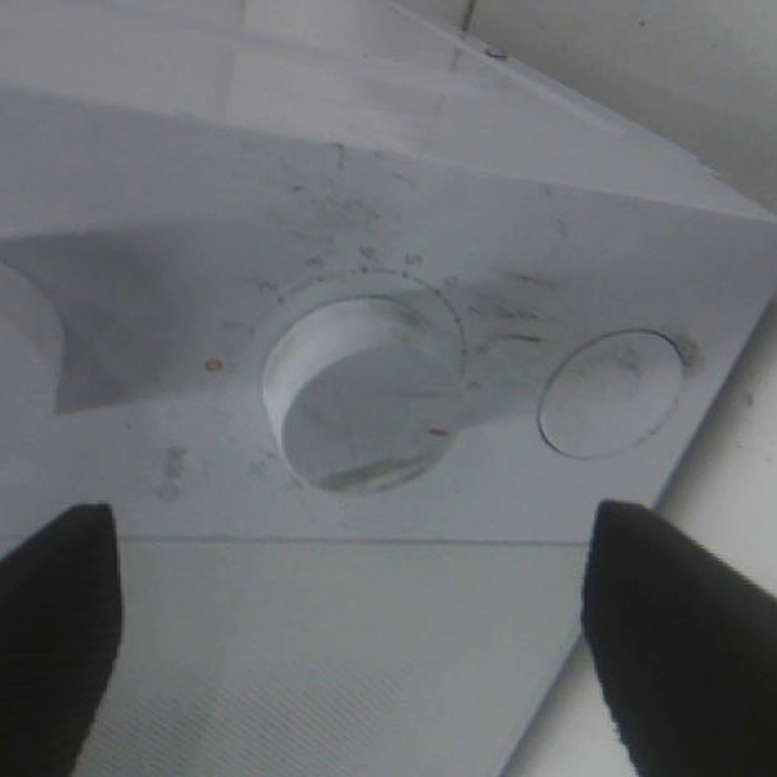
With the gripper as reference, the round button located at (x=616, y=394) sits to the right.
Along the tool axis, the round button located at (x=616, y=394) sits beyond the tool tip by 2.7 in.
